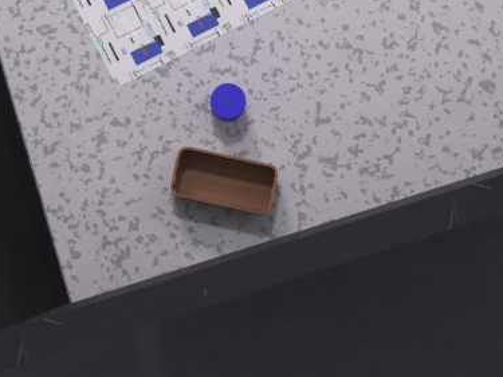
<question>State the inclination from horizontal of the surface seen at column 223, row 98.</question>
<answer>0°.</answer>
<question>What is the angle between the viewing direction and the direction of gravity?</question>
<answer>4°.</answer>
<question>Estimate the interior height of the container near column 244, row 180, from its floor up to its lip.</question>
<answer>1.7 cm.</answer>
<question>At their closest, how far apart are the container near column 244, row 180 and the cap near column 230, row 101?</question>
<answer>2.9 cm.</answer>
